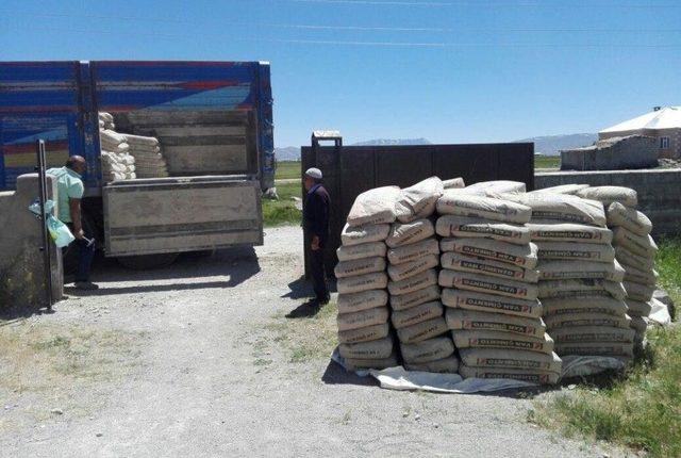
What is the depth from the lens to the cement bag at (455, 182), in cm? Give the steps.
Edges: (442, 185), (464, 181)
Physical span across the line of sight ~ 25.1 cm
Span in the image = sqrt((464 - 442)**2 + (185 - 181)**2) = 22 px
Focal length ~ 660 px
Distance from the camera = focal length * physical span / span in the image = 660 * 25.1 / 22 = 753.0 cm
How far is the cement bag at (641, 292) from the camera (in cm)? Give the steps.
Edges: (623, 283), (654, 290)
Physical span across the line of sight ~ 30.3 cm
Span in the image = sqrt((654 - 623)**2 + (290 - 283)**2) = 32 px
Distance from the camera = focal length * physical span / span in the image = 660 * 30.3 / 32 = 624.9 cm
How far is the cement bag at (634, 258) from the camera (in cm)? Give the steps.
Edges: (615, 252), (653, 269)
Physical span across the line of sight ~ 39.8 cm
Span in the image = sqrt((653 - 615)**2 + (269 - 252)**2) = 42 px
Distance from the camera = focal length * physical span / span in the image = 660 * 39.8 / 42 = 625.4 cm
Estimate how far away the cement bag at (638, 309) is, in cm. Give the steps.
Edges: (626, 303), (651, 307)
Physical span across the line of sight ~ 24.2 cm
Span in the image = sqrt((651 - 626)**2 + (307 - 303)**2) = 25 px
Distance from the camera = focal length * physical span / span in the image = 660 * 24.2 / 25 = 638.9 cm
